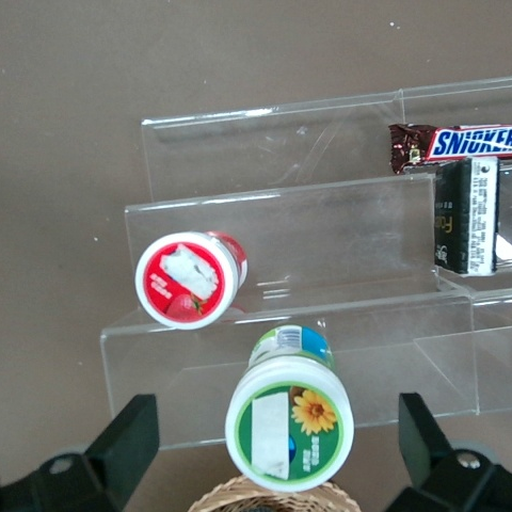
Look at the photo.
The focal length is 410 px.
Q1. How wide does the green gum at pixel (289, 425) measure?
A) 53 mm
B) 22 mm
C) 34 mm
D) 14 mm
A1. A

